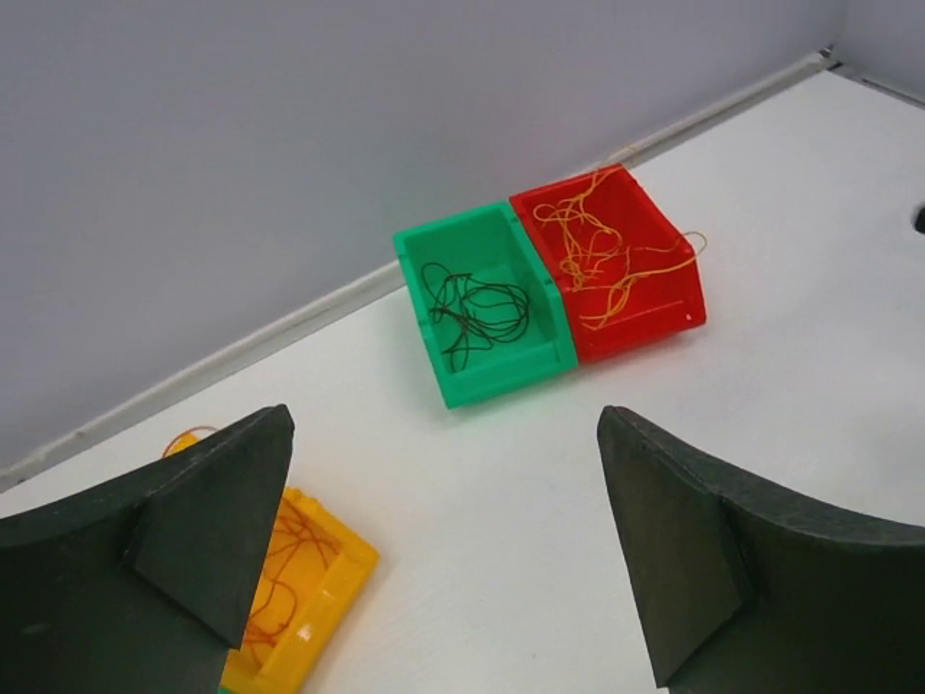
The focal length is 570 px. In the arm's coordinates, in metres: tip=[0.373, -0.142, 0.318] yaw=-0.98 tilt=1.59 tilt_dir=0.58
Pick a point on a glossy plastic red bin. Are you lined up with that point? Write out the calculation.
Glossy plastic red bin: pixel (662, 307)
Going straight down, the gripper lands at: (540, 665)
Error right in the image ≈ 0.134 m
Error up in the image ≈ 0.263 m
Image right, in the arm's axes = (cos(yaw), sin(yaw)) = (cos(-0.98), sin(-0.98)) = (0.557, -0.830)
Image up, in the arm's axes = (-sin(yaw), cos(yaw)) = (0.830, 0.557)
Move = error right * image right + error up * image up = 0.134 * (0.557, -0.830) + 0.263 * (0.830, 0.557) = (0.293, 0.035) m
New position = tip + move = (0.373, -0.142) + (0.293, 0.035) = (0.666, -0.107) m
Length of the move = sqrt(0.293^2 + 0.035^2) = 0.295 m
Lined up (within 0.02 m)? 0.295 >= 0.02, so no
